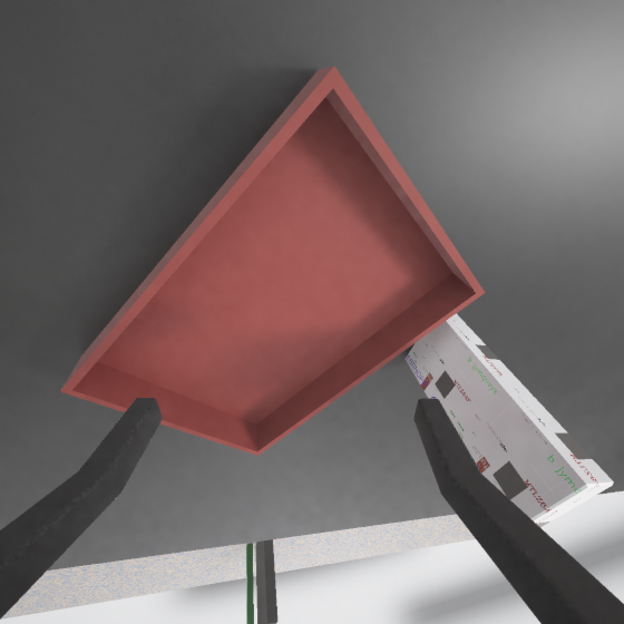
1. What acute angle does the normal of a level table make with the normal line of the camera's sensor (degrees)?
38°
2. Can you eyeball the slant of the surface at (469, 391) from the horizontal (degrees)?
90°
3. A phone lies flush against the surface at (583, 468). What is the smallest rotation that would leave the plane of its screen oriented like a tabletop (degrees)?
90°
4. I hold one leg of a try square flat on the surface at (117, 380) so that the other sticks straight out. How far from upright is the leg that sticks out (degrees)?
90°
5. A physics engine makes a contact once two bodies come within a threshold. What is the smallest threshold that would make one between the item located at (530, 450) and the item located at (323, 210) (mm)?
15 millimetres
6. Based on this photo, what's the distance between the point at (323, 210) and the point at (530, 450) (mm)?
136 millimetres
